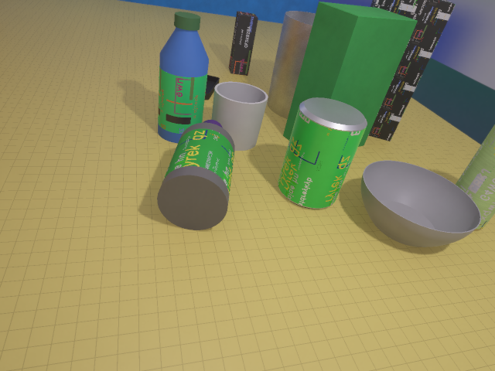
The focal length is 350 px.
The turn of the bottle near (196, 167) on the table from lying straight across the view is 88 deg.
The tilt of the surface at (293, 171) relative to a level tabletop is 90 deg.
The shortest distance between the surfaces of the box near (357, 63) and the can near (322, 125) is 5.0 centimeters.
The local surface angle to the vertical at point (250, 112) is 1 deg.
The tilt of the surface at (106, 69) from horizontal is 0 deg.
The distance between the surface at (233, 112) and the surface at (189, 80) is 6.8 centimeters.
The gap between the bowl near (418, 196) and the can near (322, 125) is 1.7 centimeters.
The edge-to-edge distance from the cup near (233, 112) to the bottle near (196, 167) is 1.7 centimeters.
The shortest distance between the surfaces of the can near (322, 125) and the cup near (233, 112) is 7.0 centimeters.
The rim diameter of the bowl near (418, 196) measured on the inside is 12.7 centimeters.
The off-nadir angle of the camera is 55 deg.
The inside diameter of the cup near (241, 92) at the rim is 6.7 centimeters.
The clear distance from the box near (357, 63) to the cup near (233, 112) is 4.8 centimeters.
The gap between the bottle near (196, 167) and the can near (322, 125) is 5.9 centimeters.
